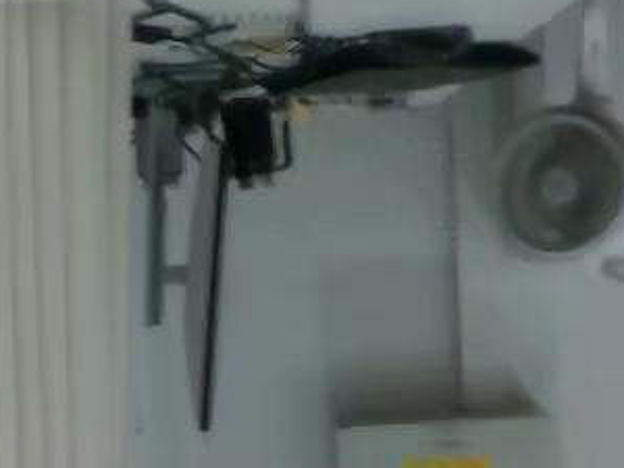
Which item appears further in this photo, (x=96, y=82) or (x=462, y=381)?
(x=462, y=381)

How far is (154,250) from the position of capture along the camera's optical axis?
62.83 inches

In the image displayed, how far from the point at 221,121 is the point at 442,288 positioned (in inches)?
23.08

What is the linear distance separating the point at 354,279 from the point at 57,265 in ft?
4.228

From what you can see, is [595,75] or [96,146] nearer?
[96,146]

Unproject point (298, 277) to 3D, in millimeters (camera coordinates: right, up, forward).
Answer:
(-21, -68, 1961)

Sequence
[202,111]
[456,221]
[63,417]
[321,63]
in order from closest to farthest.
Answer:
[63,417], [321,63], [202,111], [456,221]

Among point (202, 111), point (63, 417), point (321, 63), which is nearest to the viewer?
point (63, 417)

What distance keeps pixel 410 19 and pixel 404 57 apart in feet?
0.419

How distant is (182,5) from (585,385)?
1.193 metres

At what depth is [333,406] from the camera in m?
1.965

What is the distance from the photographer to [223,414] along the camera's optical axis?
1957 mm

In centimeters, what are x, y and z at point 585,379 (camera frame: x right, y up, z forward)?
(41.5, -22.3, 198.1)

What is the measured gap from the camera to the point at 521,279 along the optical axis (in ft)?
6.470

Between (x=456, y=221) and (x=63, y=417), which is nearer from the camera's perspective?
(x=63, y=417)

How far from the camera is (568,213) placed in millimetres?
1855

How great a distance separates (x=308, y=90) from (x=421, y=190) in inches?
23.57

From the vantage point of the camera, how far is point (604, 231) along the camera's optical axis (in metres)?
1.795

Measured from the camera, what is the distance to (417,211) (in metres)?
1.964

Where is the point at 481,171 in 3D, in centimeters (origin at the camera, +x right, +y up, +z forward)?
(25.6, 9.5, 194.8)

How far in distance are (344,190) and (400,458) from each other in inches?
16.41

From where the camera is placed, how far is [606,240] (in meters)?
1.805

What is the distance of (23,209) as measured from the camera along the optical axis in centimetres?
68.0
